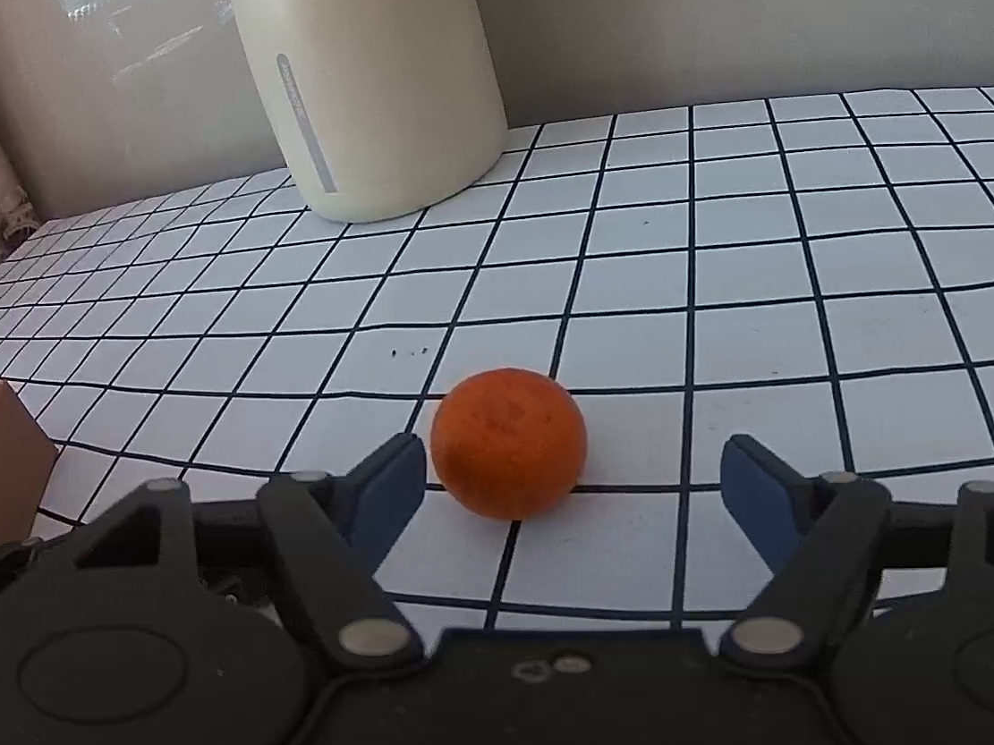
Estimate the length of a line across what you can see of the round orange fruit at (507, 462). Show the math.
Real span ≈ 4.1 cm
Edge pixels: (507, 368), (507, 520)
Apparent span = 520 − 368 = 152 px
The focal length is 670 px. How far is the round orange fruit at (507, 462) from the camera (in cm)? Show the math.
Distance from the camera = focal length × real span ÷ apparent span = 670 × 4.1 ÷ 152 = 18.1 cm
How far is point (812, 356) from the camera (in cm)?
21.0
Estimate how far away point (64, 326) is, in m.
0.344
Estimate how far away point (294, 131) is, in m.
0.323
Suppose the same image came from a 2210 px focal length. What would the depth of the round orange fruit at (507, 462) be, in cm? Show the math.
Distance from the camera = focal length × real span ÷ apparent span = 2210 × 4.1 ÷ 152 = 59.6 cm
